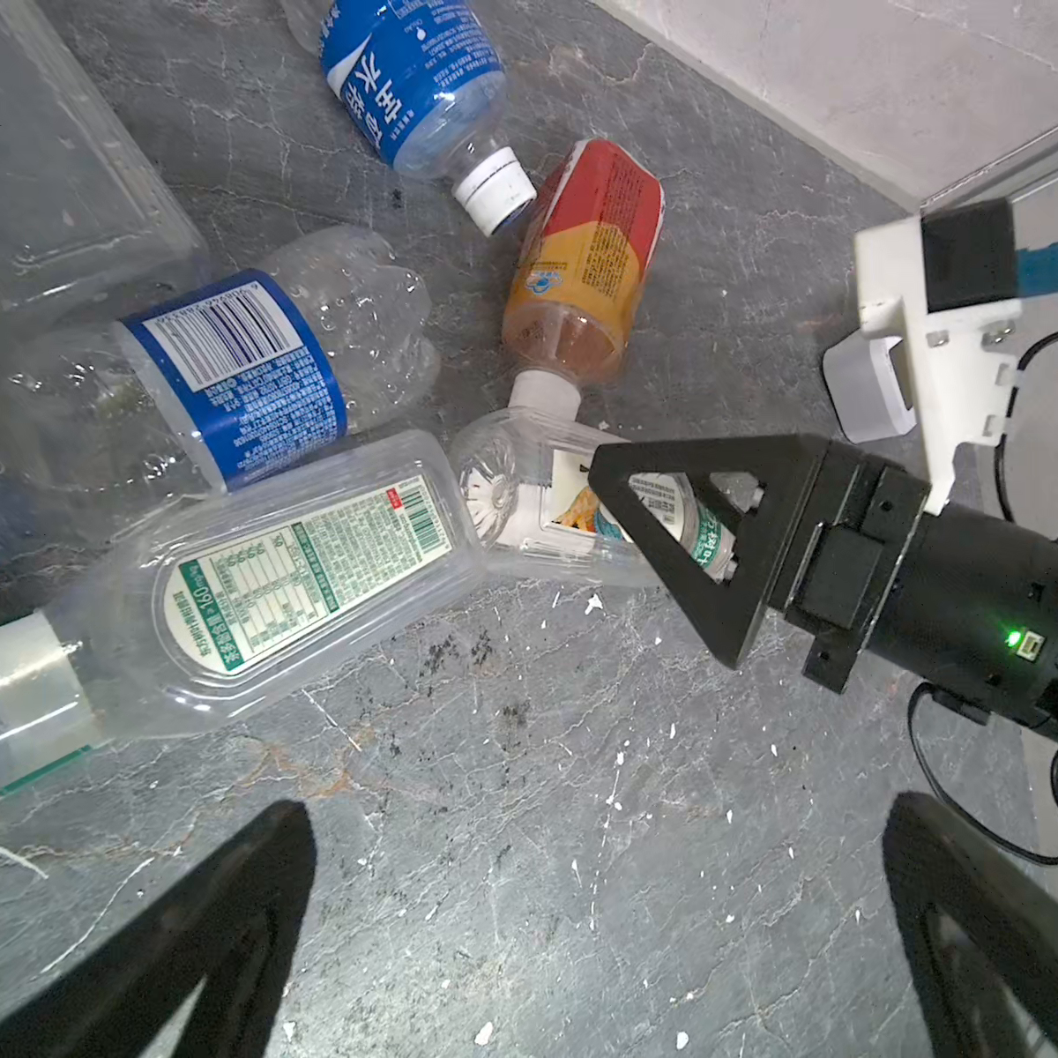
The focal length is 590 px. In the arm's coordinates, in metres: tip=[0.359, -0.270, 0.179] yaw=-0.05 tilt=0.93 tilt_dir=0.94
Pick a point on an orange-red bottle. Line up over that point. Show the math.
Orange-red bottle: pixel (586, 265)
Where the gripper would land: (338, 750)
Offset right in the picture ≈ 0.068 m
Offset up in the picture ≈ 0.188 m
Picture right, in the arm's axes = (cos(yaw), sin(yaw)) = (cos(-0.05), sin(-0.05)) = (0.999, -0.050)
Picture up, in the arm's axes = (-sin(yaw), cos(yaw)) = (0.050, 0.999)
Move = offset right × picture right + offset up × picture up = 0.068 × (0.999, -0.050) + 0.188 × (0.050, 0.999) = (0.077, 0.184) m
New position = tip + move = (0.359, -0.270) + (0.077, 0.184) = (0.436, -0.086) m
Distance to move = √(0.077² + 0.184²) = 0.199 m
Lined up to begin with (within 0.02 m)? 0.199 ≥ 0.02, so no
